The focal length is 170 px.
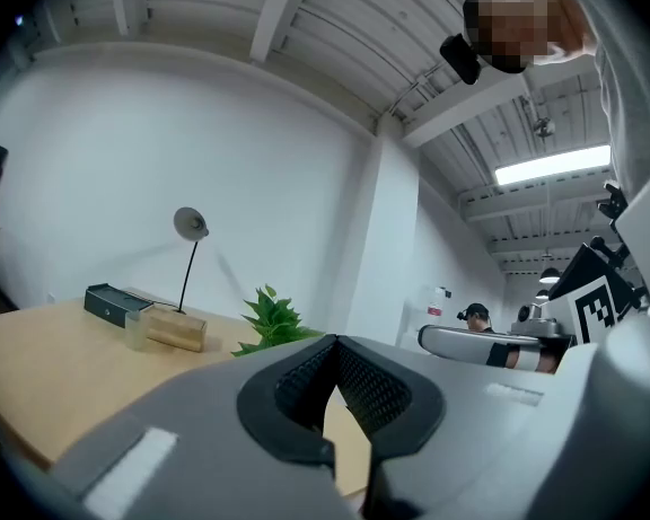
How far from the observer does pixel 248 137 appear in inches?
39.11

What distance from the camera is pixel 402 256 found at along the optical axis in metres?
1.260

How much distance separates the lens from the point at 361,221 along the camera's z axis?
3.960 ft

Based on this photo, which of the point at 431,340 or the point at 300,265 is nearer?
the point at 431,340

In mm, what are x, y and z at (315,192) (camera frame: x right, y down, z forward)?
(-74, -504, 1212)

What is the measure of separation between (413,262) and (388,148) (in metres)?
1.160

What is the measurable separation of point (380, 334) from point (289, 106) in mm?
1951

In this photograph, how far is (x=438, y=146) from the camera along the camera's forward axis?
1.546 m

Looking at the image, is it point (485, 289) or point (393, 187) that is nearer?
point (393, 187)

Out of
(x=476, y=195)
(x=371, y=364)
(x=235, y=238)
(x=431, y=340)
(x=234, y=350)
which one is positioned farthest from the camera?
(x=476, y=195)

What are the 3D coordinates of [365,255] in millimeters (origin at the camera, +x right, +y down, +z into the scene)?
(263, -30, 1098)

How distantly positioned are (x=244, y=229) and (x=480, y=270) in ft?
13.272

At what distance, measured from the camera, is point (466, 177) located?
1.807 meters

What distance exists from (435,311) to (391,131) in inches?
67.10

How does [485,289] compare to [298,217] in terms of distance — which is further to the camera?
[485,289]

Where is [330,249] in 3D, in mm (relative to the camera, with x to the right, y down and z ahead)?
(37, -75, 1250)

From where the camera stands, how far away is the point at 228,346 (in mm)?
586

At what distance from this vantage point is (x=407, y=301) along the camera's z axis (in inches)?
64.11

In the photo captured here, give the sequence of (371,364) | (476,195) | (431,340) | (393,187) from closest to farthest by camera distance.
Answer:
(371,364)
(431,340)
(393,187)
(476,195)

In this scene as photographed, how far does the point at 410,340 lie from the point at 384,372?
59.95 inches

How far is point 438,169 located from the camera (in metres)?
1.883

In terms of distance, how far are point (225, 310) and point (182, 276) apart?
321 mm

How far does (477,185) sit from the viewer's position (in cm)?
184.1
